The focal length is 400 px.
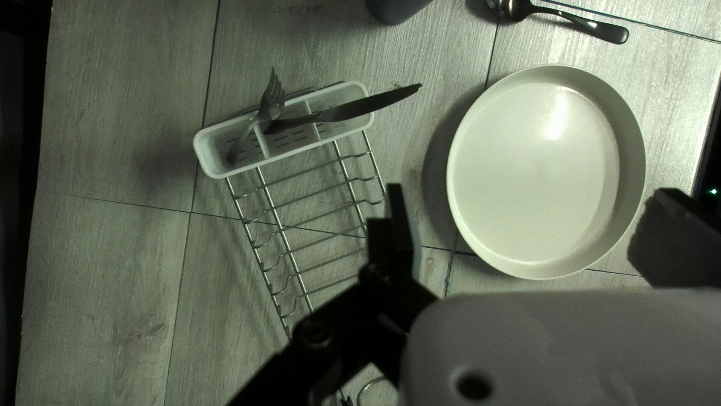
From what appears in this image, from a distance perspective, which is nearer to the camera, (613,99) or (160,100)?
(160,100)

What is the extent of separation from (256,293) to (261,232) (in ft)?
0.24

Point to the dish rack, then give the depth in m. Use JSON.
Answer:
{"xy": [276, 215], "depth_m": 0.455}

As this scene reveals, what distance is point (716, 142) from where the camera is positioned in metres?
0.52

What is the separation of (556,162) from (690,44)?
0.744 ft

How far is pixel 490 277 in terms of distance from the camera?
1.665ft

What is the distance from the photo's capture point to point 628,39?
493mm

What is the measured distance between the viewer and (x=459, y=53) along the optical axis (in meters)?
0.47

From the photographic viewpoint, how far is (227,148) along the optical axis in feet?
1.17

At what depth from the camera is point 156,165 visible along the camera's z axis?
440 mm

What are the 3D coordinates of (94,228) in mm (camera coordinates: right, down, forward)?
(-287, 28, 441)

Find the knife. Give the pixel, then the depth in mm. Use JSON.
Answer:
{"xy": [360, 107], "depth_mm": 271}

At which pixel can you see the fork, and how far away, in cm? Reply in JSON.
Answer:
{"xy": [271, 104], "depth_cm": 32.1}

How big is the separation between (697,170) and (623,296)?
599mm

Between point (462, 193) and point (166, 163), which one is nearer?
point (166, 163)

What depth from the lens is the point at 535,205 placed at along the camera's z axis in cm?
50.2

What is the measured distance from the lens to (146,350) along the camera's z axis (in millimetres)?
465

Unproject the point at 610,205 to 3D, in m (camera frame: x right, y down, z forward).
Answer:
(0.320, 0.003, 0.513)

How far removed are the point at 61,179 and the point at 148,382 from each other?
9.76 inches

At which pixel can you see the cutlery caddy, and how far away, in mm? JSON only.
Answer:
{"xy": [207, 159], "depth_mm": 350}

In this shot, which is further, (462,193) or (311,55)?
(462,193)
